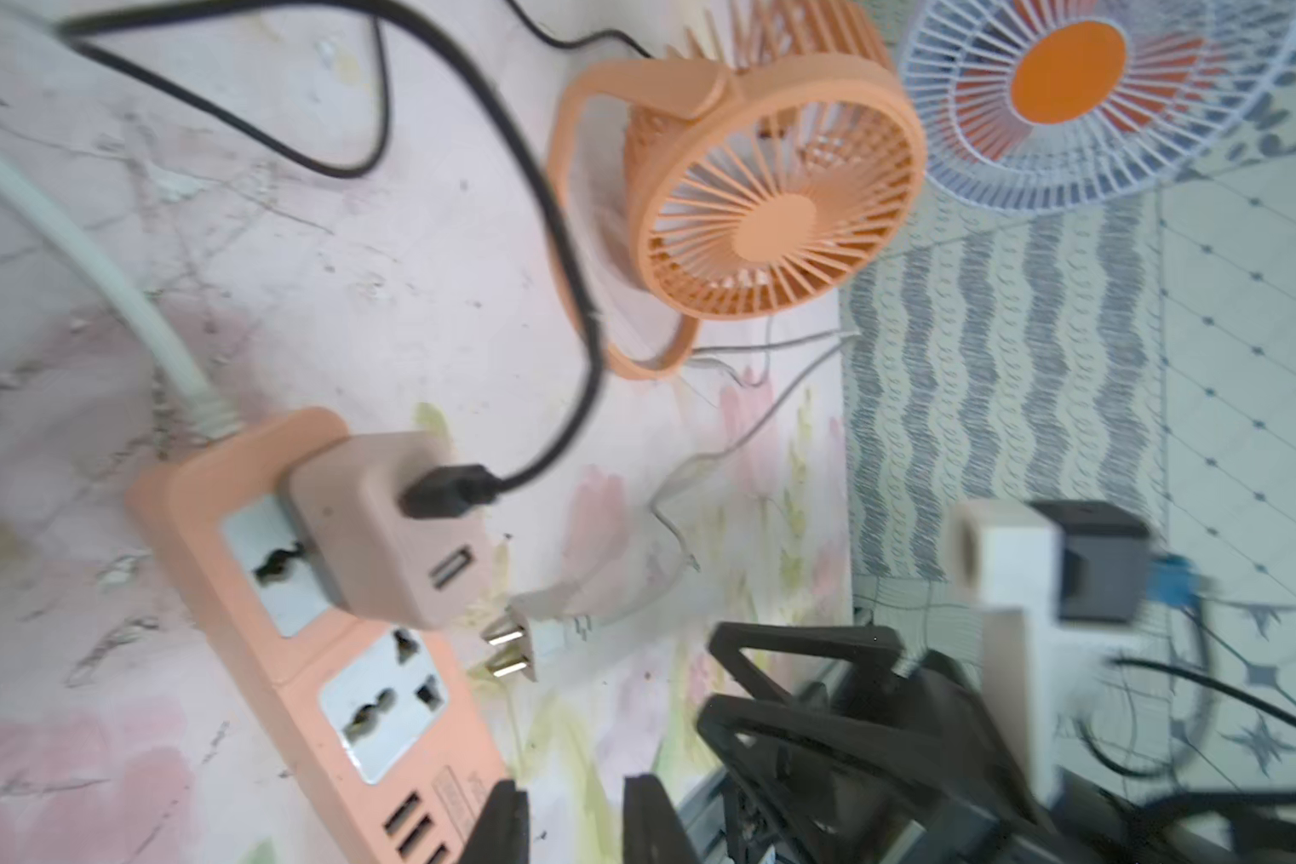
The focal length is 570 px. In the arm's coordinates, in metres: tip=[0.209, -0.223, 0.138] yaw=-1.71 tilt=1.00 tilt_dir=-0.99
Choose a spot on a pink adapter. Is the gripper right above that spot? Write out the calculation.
Pink adapter: pixel (371, 538)
Going straight down, the gripper lands at: (319, 716)
Gap right in the image: about -0.010 m (as if seen from straight overhead; perspective puts the point's pixel right of the landing spot)
Gap up in the image: about 0.043 m
Image right, in the arm's axes = (cos(yaw), sin(yaw)) = (cos(-1.71), sin(-1.71)) = (-0.139, -0.990)
Image up, in the arm's axes = (-sin(yaw), cos(yaw)) = (0.990, -0.139)
Move = gap right * image right + gap up * image up = -0.010 * (-0.139, -0.990) + 0.043 * (0.990, -0.139) = (0.044, 0.004) m
Target = tip + move = (0.209, -0.223) + (0.044, 0.004) = (0.253, -0.219) m
Distance to move = sqrt(0.044^2 + 0.004^2) = 0.044 m
Lined up (within 0.02 m)? 0.044 >= 0.02, so no
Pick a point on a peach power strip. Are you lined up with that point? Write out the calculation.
Peach power strip: pixel (385, 718)
Going straight down, the gripper lands at: (319, 716)
Gap right in the image: about 0.020 m
Gap up in the image: about -0.005 m
Image right, in the arm's axes = (cos(yaw), sin(yaw)) = (cos(-1.71), sin(-1.71)) = (-0.139, -0.990)
Image up, in the arm's axes = (-sin(yaw), cos(yaw)) = (0.990, -0.139)
Move = gap right * image right + gap up * image up = 0.020 * (-0.139, -0.990) + (-0.005) * (0.990, -0.139) = (-0.008, -0.019) m
Target = tip + move = (0.209, -0.223) + (-0.008, -0.019) = (0.201, -0.242) m
Distance to move = sqrt((-0.008)^2 + (-0.019)^2) = 0.021 m
Lined up (within 0.02 m)? 0.021 >= 0.02, so no
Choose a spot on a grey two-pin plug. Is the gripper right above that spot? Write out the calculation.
Grey two-pin plug: pixel (523, 647)
Going straight down, the gripper lands at: (319, 716)
Gap right in the image: about 0.101 m
Gap up in the image: about 0.003 m
Image right, in the arm's axes = (cos(yaw), sin(yaw)) = (cos(-1.71), sin(-1.71)) = (-0.139, -0.990)
Image up, in the arm's axes = (-sin(yaw), cos(yaw)) = (0.990, -0.139)
Move = gap right * image right + gap up * image up = 0.101 * (-0.139, -0.990) + 0.003 * (0.990, -0.139) = (-0.011, -0.100) m
Target = tip + move = (0.209, -0.223) + (-0.011, -0.100) = (0.198, -0.323) m
Distance to move = sqrt((-0.011)^2 + (-0.100)^2) = 0.101 m
Lined up (within 0.02 m)? 0.101 >= 0.02, so no
